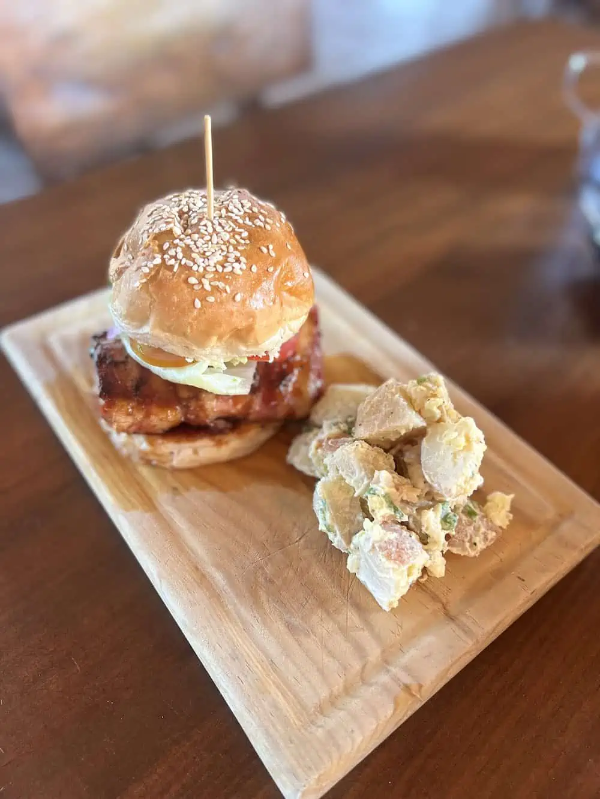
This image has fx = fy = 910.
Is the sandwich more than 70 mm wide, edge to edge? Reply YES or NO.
YES
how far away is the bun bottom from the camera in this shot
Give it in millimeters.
464 mm
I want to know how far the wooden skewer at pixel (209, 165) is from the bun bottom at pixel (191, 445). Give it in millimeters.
139 mm
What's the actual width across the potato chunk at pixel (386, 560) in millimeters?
35 mm
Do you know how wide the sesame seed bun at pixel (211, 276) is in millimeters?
95 mm
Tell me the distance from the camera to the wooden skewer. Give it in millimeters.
425 mm
